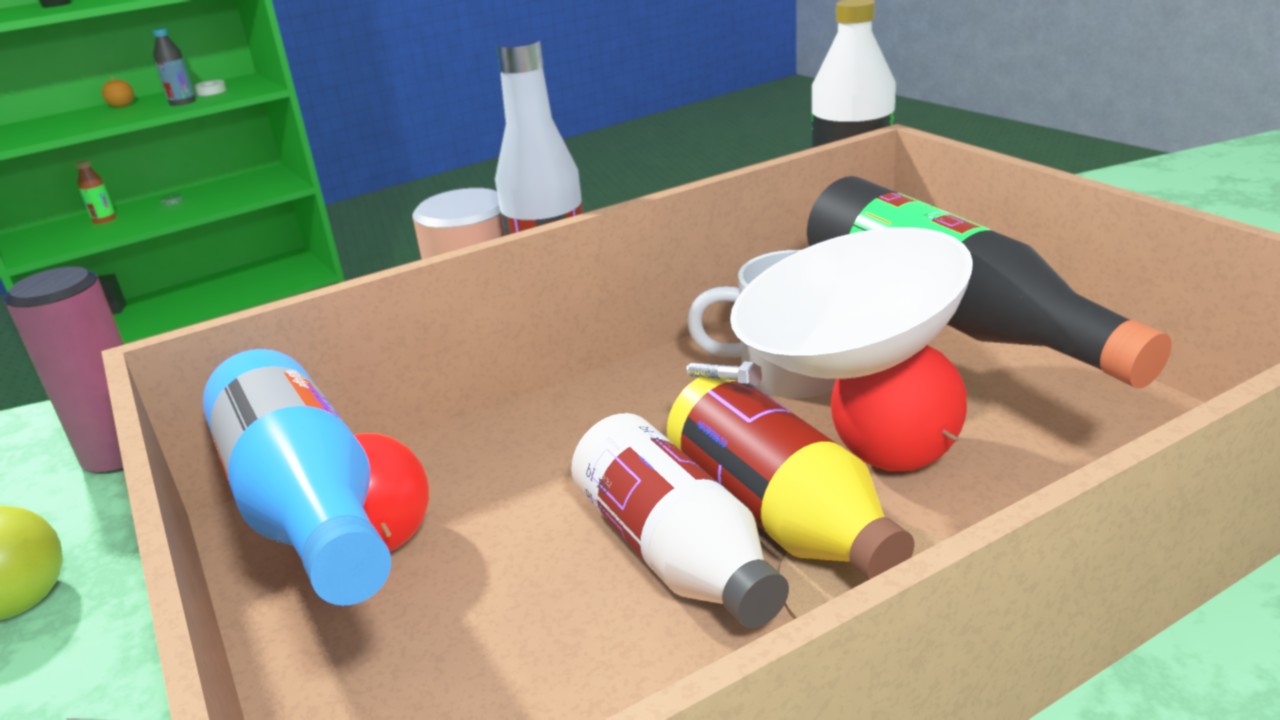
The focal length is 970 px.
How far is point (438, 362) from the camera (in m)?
0.652
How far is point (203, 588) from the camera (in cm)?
50.5
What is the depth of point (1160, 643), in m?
0.456
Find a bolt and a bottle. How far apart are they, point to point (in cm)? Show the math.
Bolt: at (729, 373), depth ~ 54.7 cm
Bottle: at (678, 518), depth ~ 47.9 cm
Offset in the image plane ~ 7.7 cm
Depth offset = 54.7 - 47.9 = 6.8 cm
Distance = sqrt(offset in the image plane**2 + depth offset**2) = sqrt(7.7**2 + 6.8**2) = 10.3 cm
